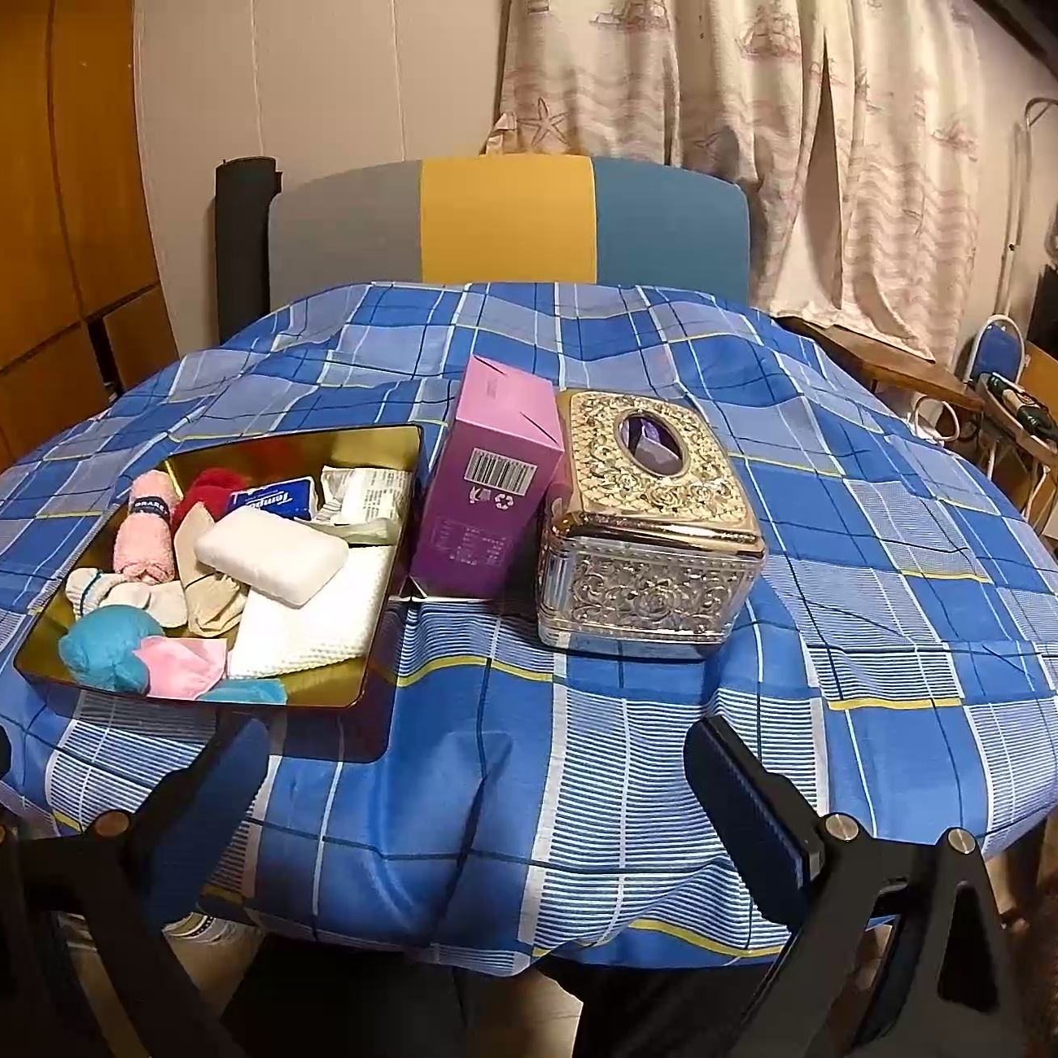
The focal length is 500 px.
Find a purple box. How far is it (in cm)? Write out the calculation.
Position in the image: (504, 446)
Edge pixels: (434, 468), (539, 501)
Apparent size = sqrt((539 - 434)^2 + (501 - 468)^2) = 110 px
True size ≈ 6.0 cm
Distance = focal length * true size / apparent size = 500 * 6.0 / 110 = 27.3 cm
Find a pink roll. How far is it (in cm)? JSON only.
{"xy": [142, 548], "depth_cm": 32.4}
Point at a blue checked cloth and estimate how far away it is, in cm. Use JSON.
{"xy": [544, 754], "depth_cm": 22.6}
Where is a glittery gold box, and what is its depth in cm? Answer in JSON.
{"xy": [653, 545], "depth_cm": 23.1}
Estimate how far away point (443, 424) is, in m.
0.52
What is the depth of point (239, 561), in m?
0.30
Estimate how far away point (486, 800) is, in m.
0.21
